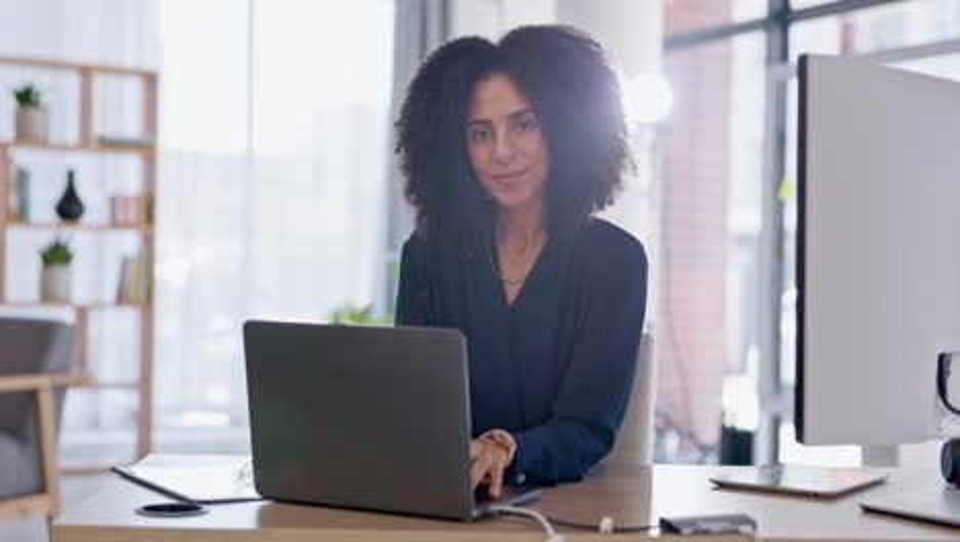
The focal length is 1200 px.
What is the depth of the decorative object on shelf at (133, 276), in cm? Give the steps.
Edges: (134, 254), (131, 304)
Actual size ≈ 21.1 cm
Size in pixels = √((134 − 131)² + (304 − 254)²) = 50 px
Distance = focal length × actual size ÷ size in pixels = 1200 × 21.1 ÷ 50 = 506.4 cm
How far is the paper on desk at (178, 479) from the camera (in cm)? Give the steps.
Edges: (112, 471), (253, 473)
Actual size ≈ 18.2 cm
Size in pixels = √((253 − 112)² + (473 − 471)²) = 141 px
Distance = focal length × actual size ÷ size in pixels = 1200 × 18.2 ÷ 141 = 154.9 cm
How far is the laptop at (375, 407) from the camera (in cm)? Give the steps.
Edges: (249, 420), (470, 420)
Actual size ≈ 24.0 cm
Size in pixels = 470 − 249 = 221 px
Distance = focal length × actual size ÷ size in pixels = 1200 × 24.0 ÷ 221 = 130.3 cm
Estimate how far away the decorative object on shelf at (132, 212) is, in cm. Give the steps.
Edges: (109, 210), (149, 210)
Actual size ≈ 16.9 cm
Size in pixels = 149 − 109 = 40 px
Distance = focal length × actual size ÷ size in pixels = 1200 × 16.9 ÷ 40 = 507.0 cm
